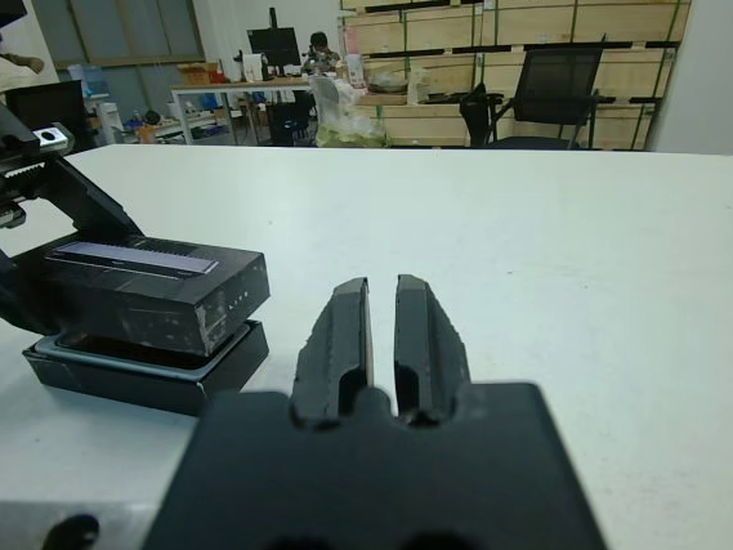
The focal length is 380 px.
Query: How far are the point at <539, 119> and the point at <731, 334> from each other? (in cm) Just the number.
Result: 221
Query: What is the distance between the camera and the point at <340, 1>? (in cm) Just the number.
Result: 256
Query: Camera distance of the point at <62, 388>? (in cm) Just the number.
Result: 19
